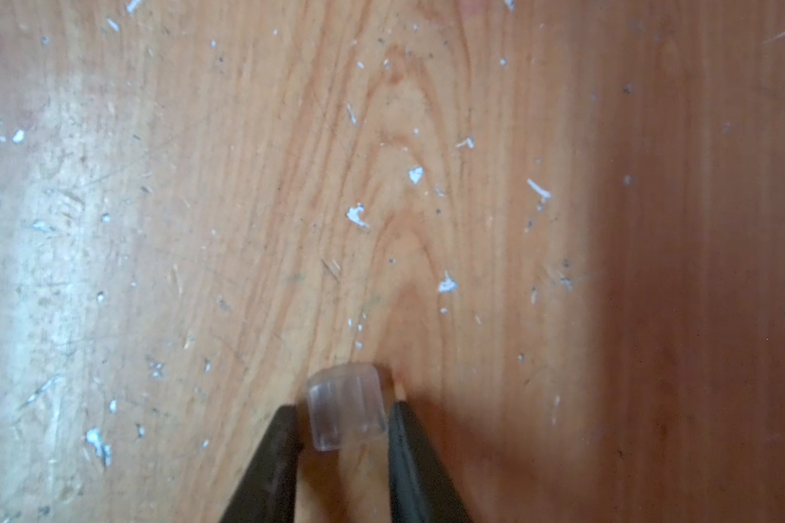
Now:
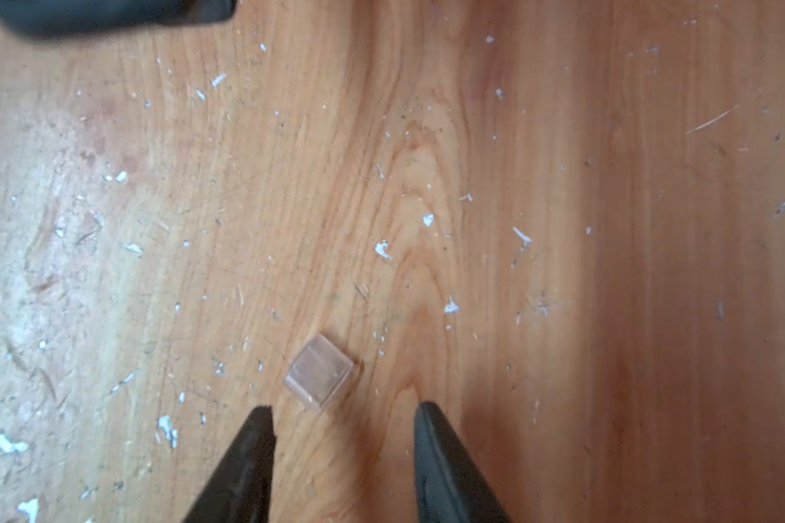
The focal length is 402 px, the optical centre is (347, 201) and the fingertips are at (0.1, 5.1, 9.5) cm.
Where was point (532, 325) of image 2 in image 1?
[551, 303]
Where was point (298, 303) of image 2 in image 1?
[251, 287]
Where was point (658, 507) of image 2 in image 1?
[709, 519]
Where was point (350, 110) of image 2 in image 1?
[309, 35]
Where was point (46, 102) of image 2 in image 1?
out of view
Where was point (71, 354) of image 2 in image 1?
out of view
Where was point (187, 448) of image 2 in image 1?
[123, 466]
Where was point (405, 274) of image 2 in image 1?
[386, 245]
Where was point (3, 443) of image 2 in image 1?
out of view
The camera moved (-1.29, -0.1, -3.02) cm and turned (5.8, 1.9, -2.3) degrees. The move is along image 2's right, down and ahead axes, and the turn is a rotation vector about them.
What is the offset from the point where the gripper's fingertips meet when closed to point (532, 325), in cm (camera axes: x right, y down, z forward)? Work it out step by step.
Match in image 1: (551, 303)
Lens distortion: small, but non-square pixels can throw off triangulation
Estimated depth ≈ 13.3 cm
Right of the camera ≈ 6.1 cm
Down from the camera ≈ 3.8 cm
From the fingertips = (right, down, depth) - fingertips = (6.1, 3.8, 13.3) - (0.1, 5.1, 9.5) = (6.0, -1.3, 3.8) cm
If I closed now, would that point be between the fingertips? no
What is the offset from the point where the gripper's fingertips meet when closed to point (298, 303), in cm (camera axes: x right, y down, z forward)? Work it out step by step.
Match in image 1: (251, 287)
Lens distortion: small
Corrected for the turn = (251, 287) rotated by (-5.8, -1.9, 2.3) degrees = (230, 327)
Parallax in x = 230 - 298 = -68 px
Pixels from centre = 230 - 347 = -117 px
Depth = (focal length · move right - pixels from centre · move ahead) / parallax = (402 · (-1.29) - (-117) · (-3.02)) / (-68) = (-518.58 - 353.34) / (-68) = -871.92 / (-68) = 12.8 cm
Right of the camera ≈ -1.6 cm
Down from the camera ≈ 3.0 cm
From the fingertips = (right, down, depth) - fingertips = (-1.6, 3.0, 12.8) - (0.1, 5.1, 9.5) = (-1.7, -2.1, 3.3) cm
If I closed now, would that point be between the fingertips? no
